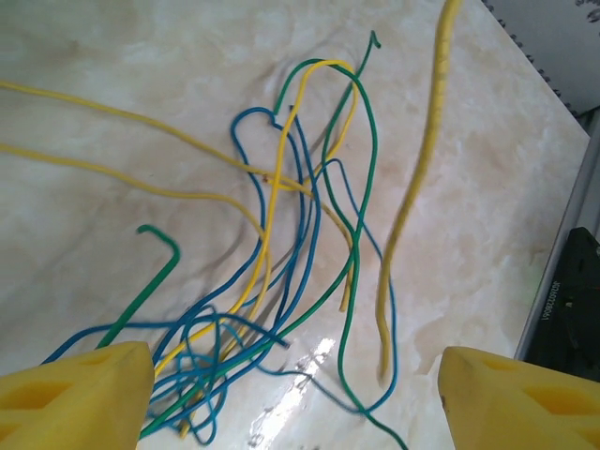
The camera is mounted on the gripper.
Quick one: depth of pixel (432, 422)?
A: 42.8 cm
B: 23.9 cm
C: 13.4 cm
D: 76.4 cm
B: 23.9 cm
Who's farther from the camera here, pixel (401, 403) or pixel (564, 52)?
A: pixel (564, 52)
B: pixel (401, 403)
A: pixel (564, 52)
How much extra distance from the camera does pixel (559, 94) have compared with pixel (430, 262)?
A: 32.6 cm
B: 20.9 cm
B: 20.9 cm
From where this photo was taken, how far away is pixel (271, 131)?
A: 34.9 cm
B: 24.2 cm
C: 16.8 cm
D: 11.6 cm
B: 24.2 cm
